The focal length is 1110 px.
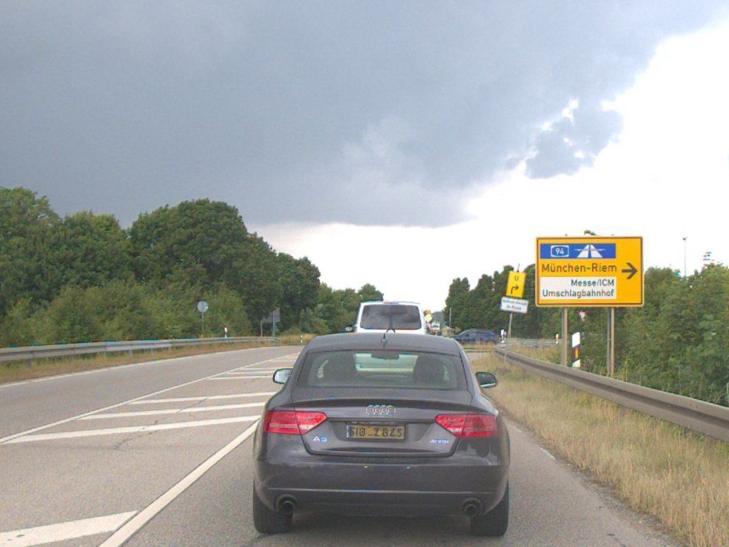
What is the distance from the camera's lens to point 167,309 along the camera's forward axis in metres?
60.9

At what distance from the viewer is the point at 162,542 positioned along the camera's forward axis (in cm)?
760

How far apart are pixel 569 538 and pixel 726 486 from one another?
1.53m

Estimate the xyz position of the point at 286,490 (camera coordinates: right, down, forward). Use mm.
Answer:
(-491, 1305, 6963)

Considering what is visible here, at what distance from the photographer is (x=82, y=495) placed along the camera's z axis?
9.53m

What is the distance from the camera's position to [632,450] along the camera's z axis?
10.9 m

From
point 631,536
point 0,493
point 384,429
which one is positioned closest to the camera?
point 384,429

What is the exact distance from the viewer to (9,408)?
729 inches

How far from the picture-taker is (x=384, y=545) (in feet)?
24.1

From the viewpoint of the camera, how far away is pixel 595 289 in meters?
24.6

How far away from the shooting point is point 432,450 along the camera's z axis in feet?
22.8

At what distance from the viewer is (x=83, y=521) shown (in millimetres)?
8274

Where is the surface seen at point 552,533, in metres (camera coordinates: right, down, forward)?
(1.37, 1.80, 7.98)

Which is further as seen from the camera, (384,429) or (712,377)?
(712,377)

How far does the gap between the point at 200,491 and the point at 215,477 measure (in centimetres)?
83

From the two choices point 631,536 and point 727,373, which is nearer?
point 631,536

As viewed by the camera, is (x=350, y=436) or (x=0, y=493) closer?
(x=350, y=436)

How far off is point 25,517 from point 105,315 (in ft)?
135

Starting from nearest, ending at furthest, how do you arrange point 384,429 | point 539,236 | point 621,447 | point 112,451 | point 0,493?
point 384,429
point 0,493
point 621,447
point 112,451
point 539,236

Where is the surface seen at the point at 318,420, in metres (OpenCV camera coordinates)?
(-0.29, 0.89, 7.02)

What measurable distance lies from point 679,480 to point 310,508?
3.70 meters

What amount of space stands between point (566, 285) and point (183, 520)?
17.4 metres

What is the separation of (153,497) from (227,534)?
1.77m
